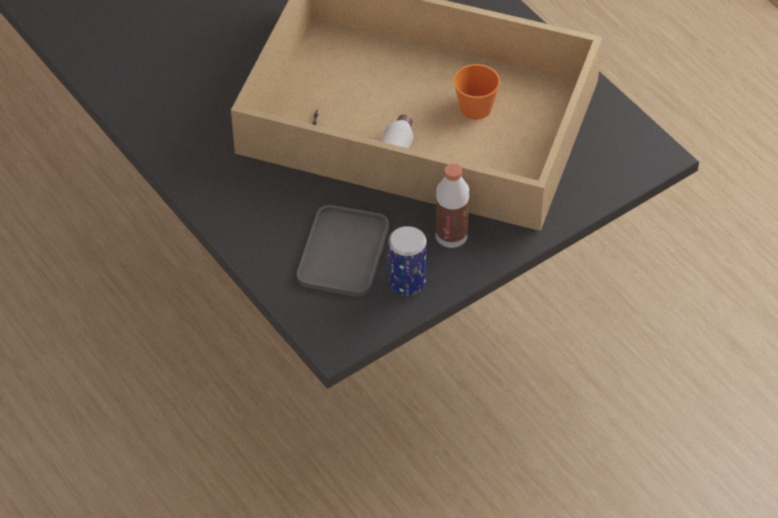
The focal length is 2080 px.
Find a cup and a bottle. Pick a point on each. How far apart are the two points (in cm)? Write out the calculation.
Cup: at (476, 90), depth ≈ 399.5 cm
Bottle: at (452, 208), depth ≈ 369.1 cm
Difference across the image ≈ 24.2 cm
Depth difference = 399.5 - 369.1 = 30.4 cm
Total distance = √(difference across the image² + depth difference²) = √(24.2² + 30.4²) = 38.9 cm
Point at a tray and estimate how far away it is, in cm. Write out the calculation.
Pixel: (343, 250)
Opposite edges: (308, 240), (379, 261)
Size in the image = √((379 - 308)² + (261 - 240)²) = 74 px
Real size ≈ 13.7 cm
Depth = focal length × real size / size in the image = 2080 × 13.7 / 74 = 385.1 cm
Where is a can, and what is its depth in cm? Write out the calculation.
Pixel: (407, 261)
Opposite edges: (389, 261), (425, 261)
Size in the image = 425 - 389 = 36 px
Real size ≈ 6.4 cm
Depth = focal length × real size / size in the image = 2080 × 6.4 / 36 = 369.8 cm
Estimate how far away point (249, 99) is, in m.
3.876
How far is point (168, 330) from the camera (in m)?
4.421
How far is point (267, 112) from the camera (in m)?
3.986
